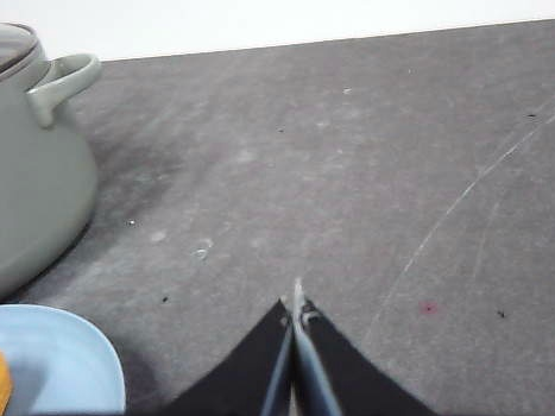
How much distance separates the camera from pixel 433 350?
26.9 cm

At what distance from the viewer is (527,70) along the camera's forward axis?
1.815ft

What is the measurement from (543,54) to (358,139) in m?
0.267

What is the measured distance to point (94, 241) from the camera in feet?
1.334

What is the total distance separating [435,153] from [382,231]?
4.49 inches

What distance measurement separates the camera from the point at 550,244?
320 millimetres

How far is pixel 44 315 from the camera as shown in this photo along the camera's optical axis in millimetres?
311

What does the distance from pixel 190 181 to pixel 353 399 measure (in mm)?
394

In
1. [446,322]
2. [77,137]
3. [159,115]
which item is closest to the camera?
[446,322]

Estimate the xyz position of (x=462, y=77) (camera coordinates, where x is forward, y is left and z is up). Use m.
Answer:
(0.565, -0.197, 0.139)

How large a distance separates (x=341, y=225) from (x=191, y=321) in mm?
124

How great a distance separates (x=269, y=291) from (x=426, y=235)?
109mm

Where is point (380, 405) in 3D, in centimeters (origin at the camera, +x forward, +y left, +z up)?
(8.1, -1.6, -3.0)

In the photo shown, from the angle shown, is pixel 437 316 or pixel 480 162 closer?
pixel 437 316

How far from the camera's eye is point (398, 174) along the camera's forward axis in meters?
0.420

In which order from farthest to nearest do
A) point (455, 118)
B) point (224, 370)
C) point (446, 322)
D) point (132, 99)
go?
point (132, 99)
point (455, 118)
point (446, 322)
point (224, 370)

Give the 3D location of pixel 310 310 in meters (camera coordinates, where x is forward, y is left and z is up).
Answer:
(0.121, -0.008, -0.023)

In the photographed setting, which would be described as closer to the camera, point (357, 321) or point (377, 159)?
point (357, 321)

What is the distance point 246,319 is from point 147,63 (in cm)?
58.6

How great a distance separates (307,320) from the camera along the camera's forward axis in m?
0.114

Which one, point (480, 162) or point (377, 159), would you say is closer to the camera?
point (480, 162)

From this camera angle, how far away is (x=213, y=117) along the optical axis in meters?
0.582

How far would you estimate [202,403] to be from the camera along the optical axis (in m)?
0.081
